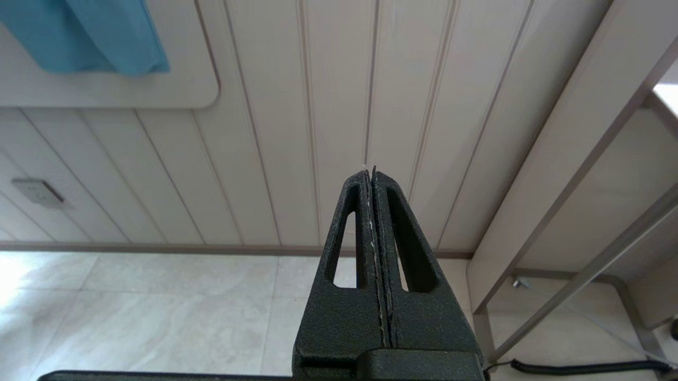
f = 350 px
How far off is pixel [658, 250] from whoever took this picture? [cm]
86.6 cm
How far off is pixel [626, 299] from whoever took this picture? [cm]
96.6 cm
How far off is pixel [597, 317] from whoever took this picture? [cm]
93.7 cm
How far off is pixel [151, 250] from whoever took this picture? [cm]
103.4 cm
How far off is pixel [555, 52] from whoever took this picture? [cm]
57.1 cm
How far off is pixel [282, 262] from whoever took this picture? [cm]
103.2 cm
